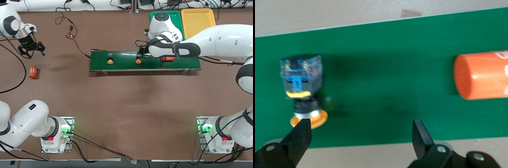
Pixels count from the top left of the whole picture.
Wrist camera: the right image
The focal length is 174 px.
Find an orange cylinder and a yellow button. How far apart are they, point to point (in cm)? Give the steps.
Orange cylinder: pixel (485, 76), depth ≈ 15.9 cm
Yellow button: pixel (298, 94), depth ≈ 17.0 cm
Gap in the image plane ≈ 17.9 cm
Depth gap = 17.0 - 15.9 = 1.1 cm
Straight-line distance = √(gap in the image plane² + depth gap²) = √(17.9² + 1.1²) = 17.9 cm
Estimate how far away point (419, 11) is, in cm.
24.8
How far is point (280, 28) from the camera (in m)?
0.267
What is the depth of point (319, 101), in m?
0.191
